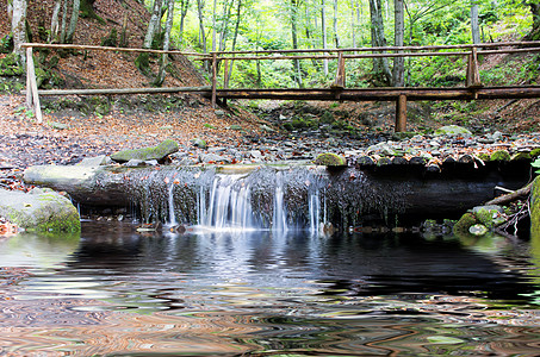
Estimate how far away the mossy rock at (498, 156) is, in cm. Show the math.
Opposite edges: (489, 156), (510, 155)
Physical size ≈ 29.0 cm
Size in pixels = √((510 − 489)² + (156 − 155)²) = 21 px
Focal length ≈ 430 px
Depth = focal length × physical size ÷ size in pixels = 430 × 29.0 ÷ 21 = 593.8 cm
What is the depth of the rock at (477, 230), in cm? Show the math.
Opposite edges: (468, 229), (488, 229)
Physical size ≈ 28.7 cm
Size in pixels = 488 − 468 = 20 px
Depth = focal length × physical size ÷ size in pixels = 430 × 28.7 ÷ 20 = 617.0 cm
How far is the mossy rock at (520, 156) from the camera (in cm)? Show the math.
Opposite edges: (511, 157), (530, 155)
Physical size ≈ 27.0 cm
Size in pixels = √((530 − 511)² + (157 − 155)²) = 19 px
Depth = focal length × physical size ÷ size in pixels = 430 × 27.0 ÷ 19 = 611.1 cm
